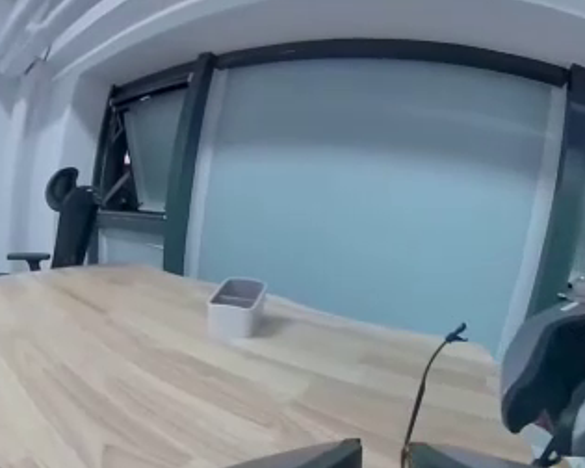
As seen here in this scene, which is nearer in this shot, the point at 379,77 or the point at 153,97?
the point at 379,77

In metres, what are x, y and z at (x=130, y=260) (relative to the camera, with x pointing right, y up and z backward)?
(-1.118, -0.139, -1.943)

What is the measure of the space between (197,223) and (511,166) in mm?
1547

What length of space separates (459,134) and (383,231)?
50.4 centimetres

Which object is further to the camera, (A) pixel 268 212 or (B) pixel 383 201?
(A) pixel 268 212

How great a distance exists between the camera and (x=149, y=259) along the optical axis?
6.026 ft

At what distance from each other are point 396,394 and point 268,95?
1476mm

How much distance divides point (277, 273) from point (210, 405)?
3.428 ft

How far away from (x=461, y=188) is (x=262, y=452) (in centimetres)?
109.0

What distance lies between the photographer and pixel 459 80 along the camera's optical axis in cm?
101.1

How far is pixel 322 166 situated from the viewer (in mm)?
1277

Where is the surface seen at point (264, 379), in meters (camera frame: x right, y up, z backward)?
(-0.051, -0.211, -0.388)

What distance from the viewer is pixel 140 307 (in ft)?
2.205

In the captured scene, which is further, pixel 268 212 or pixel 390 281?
pixel 268 212

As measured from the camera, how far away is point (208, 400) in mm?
328

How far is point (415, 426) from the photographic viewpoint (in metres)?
0.274

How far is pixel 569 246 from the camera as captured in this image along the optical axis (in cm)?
68.0

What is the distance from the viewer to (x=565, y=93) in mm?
784

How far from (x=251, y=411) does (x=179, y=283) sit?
72.8 centimetres

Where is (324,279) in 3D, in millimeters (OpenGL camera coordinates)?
(134, -198, -1236)

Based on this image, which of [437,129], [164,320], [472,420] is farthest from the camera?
[437,129]

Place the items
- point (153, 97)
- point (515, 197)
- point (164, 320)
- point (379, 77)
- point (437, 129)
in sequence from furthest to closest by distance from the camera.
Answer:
1. point (153, 97)
2. point (379, 77)
3. point (437, 129)
4. point (515, 197)
5. point (164, 320)

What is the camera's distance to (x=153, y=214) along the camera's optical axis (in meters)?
1.725
